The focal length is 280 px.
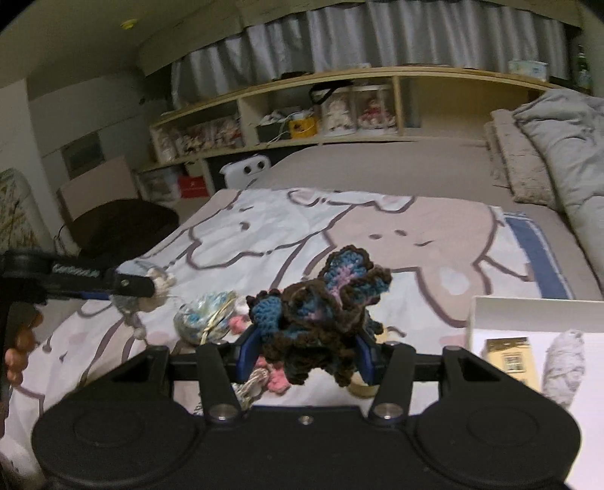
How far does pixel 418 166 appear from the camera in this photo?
0.788 metres

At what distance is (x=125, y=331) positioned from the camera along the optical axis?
0.347m

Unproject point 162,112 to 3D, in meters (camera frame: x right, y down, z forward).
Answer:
(-1.414, -1.445, 2.173)

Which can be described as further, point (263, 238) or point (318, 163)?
point (318, 163)

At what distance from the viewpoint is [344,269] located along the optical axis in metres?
0.132

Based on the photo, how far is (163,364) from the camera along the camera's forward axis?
75 millimetres

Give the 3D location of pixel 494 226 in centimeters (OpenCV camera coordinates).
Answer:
(34.3, -6.6, 43.5)

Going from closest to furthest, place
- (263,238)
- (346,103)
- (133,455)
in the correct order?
(133,455), (263,238), (346,103)

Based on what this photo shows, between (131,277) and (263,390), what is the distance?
0.583ft

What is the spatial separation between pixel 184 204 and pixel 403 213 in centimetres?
140.6

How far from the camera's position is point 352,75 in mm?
913

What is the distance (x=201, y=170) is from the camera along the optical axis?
145.6cm

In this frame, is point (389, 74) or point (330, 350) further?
point (389, 74)

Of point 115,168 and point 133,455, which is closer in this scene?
point 133,455

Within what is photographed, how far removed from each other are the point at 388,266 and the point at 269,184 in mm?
528

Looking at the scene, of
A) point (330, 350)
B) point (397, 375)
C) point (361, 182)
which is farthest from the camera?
point (361, 182)

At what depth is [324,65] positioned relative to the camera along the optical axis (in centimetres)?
115.7

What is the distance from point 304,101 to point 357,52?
380 mm

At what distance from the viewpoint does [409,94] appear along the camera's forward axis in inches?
42.81

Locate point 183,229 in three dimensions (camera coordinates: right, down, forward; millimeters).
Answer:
(-300, -78, 627)

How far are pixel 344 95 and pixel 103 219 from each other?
122.8cm

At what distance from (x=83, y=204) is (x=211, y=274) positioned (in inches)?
60.09

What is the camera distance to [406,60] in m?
1.020
